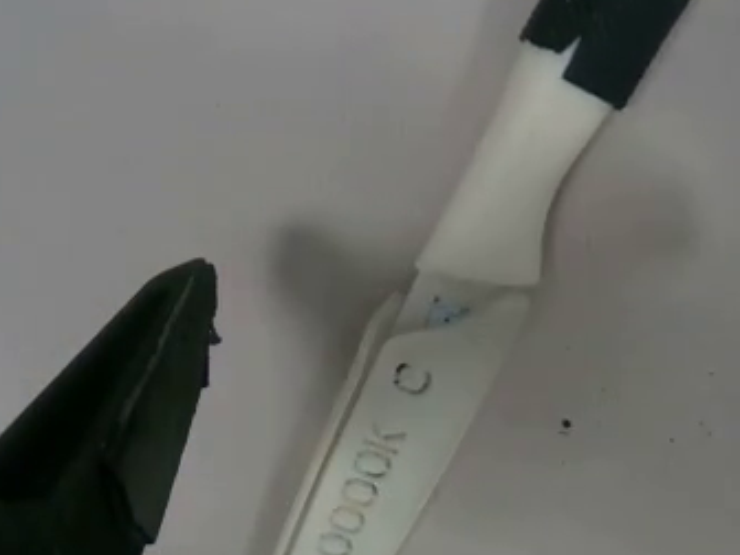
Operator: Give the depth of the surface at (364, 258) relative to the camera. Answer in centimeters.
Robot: 15.1 cm
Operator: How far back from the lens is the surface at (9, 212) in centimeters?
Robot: 17.2 cm
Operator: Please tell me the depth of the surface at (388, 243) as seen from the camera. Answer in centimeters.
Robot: 15.1 cm
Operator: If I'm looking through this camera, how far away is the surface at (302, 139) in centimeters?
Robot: 15.4 cm
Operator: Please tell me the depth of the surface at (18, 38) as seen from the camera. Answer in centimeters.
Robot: 16.3 cm
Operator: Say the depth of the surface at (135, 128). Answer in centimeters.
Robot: 16.5 cm
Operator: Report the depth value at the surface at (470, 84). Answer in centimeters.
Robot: 14.4 cm
